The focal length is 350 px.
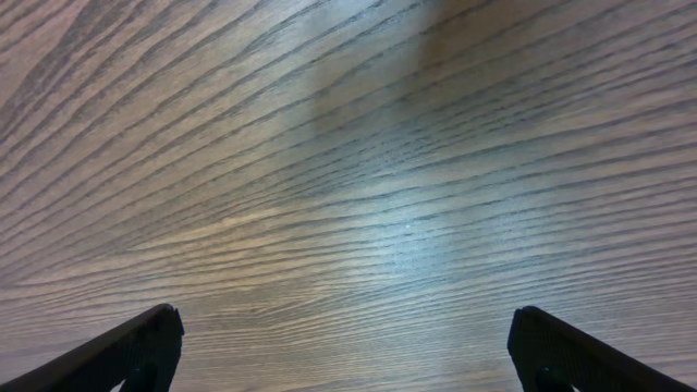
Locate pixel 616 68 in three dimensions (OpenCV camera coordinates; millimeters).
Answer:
(100, -47, 129)

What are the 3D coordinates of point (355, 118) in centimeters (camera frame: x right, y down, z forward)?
(0.5, -3.4, 15.8)

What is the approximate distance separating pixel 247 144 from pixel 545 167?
0.139 m

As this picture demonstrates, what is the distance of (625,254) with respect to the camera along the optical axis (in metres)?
0.170

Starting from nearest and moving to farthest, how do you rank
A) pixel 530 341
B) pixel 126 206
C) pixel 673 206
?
1. pixel 530 341
2. pixel 673 206
3. pixel 126 206

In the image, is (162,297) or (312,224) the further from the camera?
(162,297)

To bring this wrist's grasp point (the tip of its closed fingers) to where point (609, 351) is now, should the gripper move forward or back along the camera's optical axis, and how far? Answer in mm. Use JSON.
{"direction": "back", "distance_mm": 28}

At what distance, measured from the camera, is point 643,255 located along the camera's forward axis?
6.66 inches

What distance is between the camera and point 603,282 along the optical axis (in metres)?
0.182

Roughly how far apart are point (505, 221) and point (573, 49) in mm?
80

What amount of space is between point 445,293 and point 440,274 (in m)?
0.015

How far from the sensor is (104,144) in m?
0.193

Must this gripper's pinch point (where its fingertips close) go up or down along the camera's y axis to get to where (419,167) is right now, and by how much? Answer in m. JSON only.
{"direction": "up", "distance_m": 0.048}

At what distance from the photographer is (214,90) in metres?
0.164

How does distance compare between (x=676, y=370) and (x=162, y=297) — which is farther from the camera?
(x=162, y=297)

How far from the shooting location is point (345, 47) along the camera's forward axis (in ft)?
0.469

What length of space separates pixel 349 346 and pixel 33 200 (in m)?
0.233

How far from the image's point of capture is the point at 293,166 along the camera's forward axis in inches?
7.00

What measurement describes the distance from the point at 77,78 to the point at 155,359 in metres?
0.159

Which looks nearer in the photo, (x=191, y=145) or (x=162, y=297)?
(x=191, y=145)

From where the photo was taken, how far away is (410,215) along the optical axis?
18.1cm

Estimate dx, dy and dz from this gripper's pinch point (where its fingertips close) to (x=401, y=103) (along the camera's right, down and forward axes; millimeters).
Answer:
(24, -74, 56)

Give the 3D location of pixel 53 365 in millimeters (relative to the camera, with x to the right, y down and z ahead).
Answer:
(-50, 30, 61)

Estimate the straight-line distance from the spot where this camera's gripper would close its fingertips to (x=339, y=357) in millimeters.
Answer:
187

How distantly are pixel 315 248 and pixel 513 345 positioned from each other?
0.419ft

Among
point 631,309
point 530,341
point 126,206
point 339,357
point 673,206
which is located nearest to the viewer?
point 530,341

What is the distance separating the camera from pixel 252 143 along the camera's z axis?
0.175m
